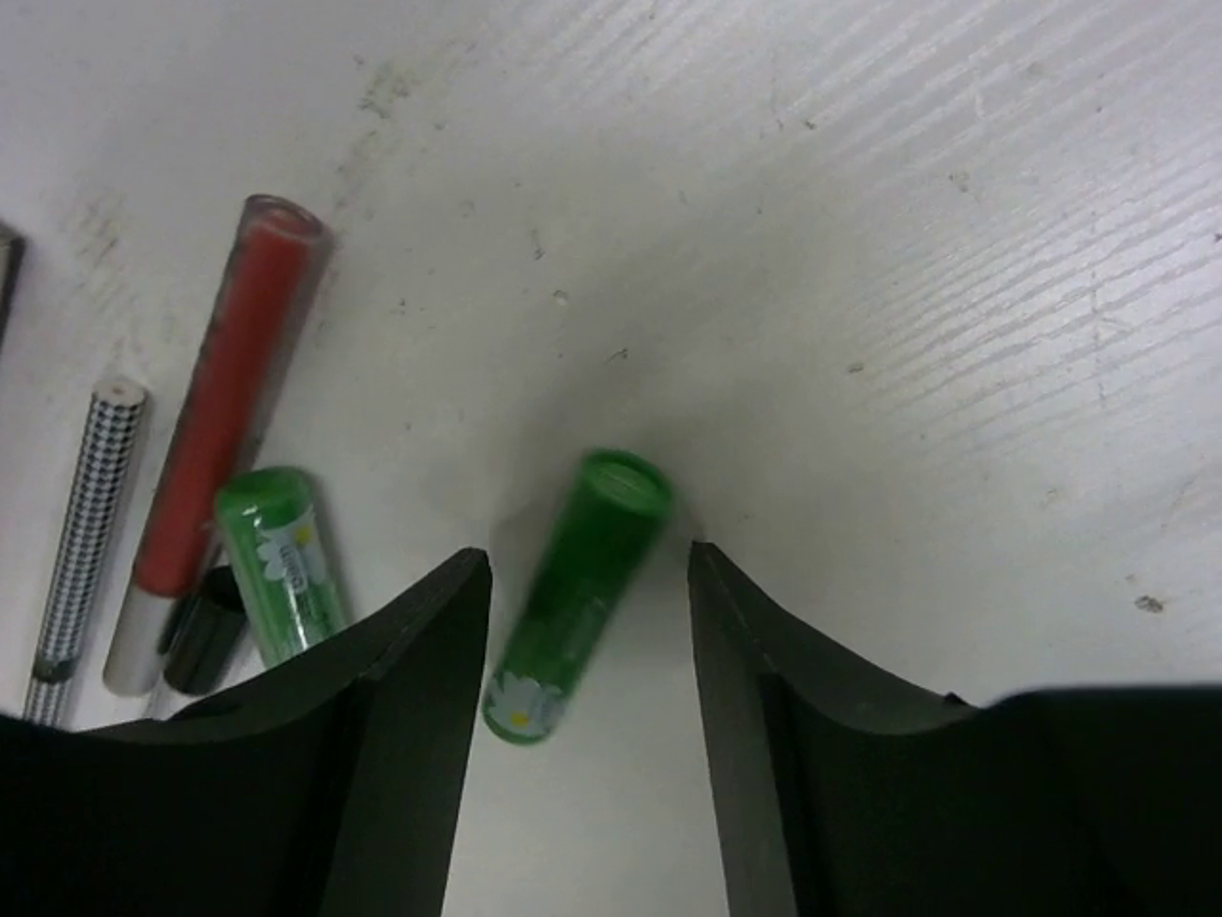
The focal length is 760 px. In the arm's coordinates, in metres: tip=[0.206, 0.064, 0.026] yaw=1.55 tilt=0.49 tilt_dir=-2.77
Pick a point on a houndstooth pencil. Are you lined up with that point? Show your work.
Houndstooth pencil: at (117, 405)
Going straight down, the gripper lands at: (588, 561)
Gap right in the picture ≈ -0.099 m
Gap up in the picture ≈ 0.028 m
Picture right, in the arm's axes = (cos(yaw), sin(yaw)) = (cos(1.55), sin(1.55)) = (0.021, 1.000)
Picture up, in the arm's axes = (-sin(yaw), cos(yaw)) = (-1.000, 0.021)
Move = gap right × picture right + gap up × picture up = -0.099 × (0.021, 1.000) + 0.028 × (-1.000, 0.021) = (-0.030, -0.098) m
Goal = tip + move = (0.206, 0.064) + (-0.030, -0.098) = (0.176, -0.034) m
Distance to move = √((-0.030)² + (-0.098)²) = 0.102 m
Lined up (within 0.02 m)? 0.102 ≥ 0.02, so no
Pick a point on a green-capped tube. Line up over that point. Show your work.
Green-capped tube: at (621, 501)
Going straight down, the gripper lands at: (588, 561)
Gap right in the picture ≈ 0.009 m
Gap up in the picture ≈ 0.017 m
Picture right, in the arm's axes = (cos(yaw), sin(yaw)) = (cos(1.55), sin(1.55)) = (0.021, 1.000)
Picture up, in the arm's axes = (-sin(yaw), cos(yaw)) = (-1.000, 0.021)
Move = gap right × picture right + gap up × picture up = 0.009 × (0.021, 1.000) + 0.017 × (-1.000, 0.021) = (-0.017, 0.009) m
Goal = tip + move = (0.206, 0.064) + (-0.017, 0.009) = (0.189, 0.073) m
Distance to move = √((-0.017)² + 0.009²) = 0.019 m
Lined up before the move (within 0.02 m)? 0.019 < 0.02, so yes
